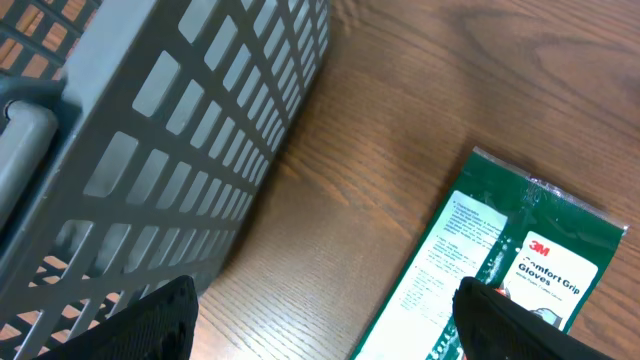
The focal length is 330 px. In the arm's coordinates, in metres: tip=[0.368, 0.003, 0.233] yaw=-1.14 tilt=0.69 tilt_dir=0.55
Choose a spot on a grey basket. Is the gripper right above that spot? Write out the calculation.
Grey basket: at (190, 71)
Where the gripper would land: (343, 268)
Gap right in the image ≈ -0.066 m
Gap up in the image ≈ 0.096 m
Image right, in the arm's axes = (cos(yaw), sin(yaw)) = (cos(-1.14), sin(-1.14)) = (0.418, -0.909)
Image up, in the arm's axes = (-sin(yaw), cos(yaw)) = (0.909, 0.418)
Move = gap right × image right + gap up × image up = -0.066 × (0.418, -0.909) + 0.096 × (0.909, 0.418) = (0.060, 0.100) m
New position = tip + move = (0.368, 0.003) + (0.060, 0.100) = (0.428, 0.103) m
Length of the move = √(0.060² + 0.100²) = 0.117 m
Lined up (within 0.02 m)? 0.117 ≥ 0.02, so no
